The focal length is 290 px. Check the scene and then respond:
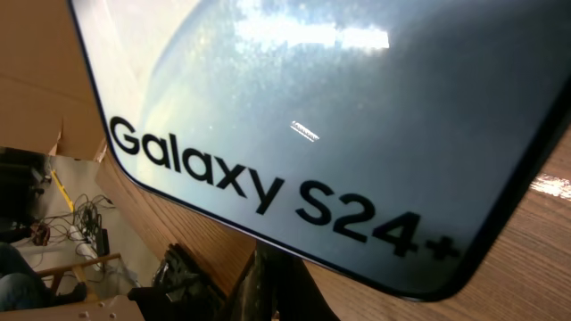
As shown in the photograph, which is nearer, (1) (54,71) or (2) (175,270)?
(2) (175,270)

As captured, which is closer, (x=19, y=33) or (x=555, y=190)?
(x=555, y=190)

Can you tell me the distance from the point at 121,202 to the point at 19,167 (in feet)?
12.216

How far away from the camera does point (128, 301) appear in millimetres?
340

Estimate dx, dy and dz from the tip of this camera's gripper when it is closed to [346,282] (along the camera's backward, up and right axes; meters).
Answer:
(-0.279, -0.124, 0.083)

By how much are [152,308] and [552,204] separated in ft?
1.484

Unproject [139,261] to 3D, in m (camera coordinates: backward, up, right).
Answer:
(-2.076, -0.737, -1.033)

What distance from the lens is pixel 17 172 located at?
3.302 meters

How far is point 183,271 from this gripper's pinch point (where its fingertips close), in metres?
0.474

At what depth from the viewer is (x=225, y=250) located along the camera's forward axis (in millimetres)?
494

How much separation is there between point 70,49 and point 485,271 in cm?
85.0

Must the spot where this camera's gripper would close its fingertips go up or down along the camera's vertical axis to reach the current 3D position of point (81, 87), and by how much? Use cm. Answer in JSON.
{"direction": "up", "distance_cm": 20.7}

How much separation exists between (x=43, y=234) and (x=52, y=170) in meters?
0.751

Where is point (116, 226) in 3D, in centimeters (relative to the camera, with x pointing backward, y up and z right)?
(-232.2, -53.7, -134.3)

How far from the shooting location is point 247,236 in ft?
1.553

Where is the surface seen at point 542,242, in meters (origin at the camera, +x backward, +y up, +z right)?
(-0.277, -0.080, 0.251)

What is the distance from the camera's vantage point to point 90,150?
2.501 feet

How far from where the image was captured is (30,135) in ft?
2.144

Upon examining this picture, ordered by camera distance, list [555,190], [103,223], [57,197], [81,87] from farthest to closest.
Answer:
[57,197]
[103,223]
[81,87]
[555,190]

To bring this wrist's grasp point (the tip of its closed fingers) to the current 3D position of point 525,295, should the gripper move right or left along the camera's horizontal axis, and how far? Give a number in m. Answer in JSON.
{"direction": "right", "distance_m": 0.234}

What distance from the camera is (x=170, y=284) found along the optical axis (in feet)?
1.668

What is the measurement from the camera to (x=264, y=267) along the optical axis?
79 millimetres

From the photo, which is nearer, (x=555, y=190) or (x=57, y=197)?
(x=555, y=190)

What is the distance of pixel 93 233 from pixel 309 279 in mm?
2976

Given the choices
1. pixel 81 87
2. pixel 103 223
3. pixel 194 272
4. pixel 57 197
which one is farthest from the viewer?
pixel 57 197

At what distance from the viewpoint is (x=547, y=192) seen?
0.923ft

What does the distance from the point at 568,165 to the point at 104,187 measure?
0.889 m
